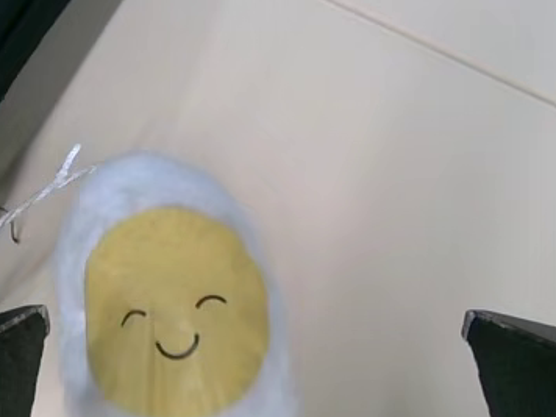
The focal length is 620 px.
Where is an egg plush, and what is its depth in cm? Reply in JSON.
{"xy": [181, 400], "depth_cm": 11.5}
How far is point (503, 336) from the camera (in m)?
0.093
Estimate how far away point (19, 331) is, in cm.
9.5
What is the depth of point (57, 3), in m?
0.174
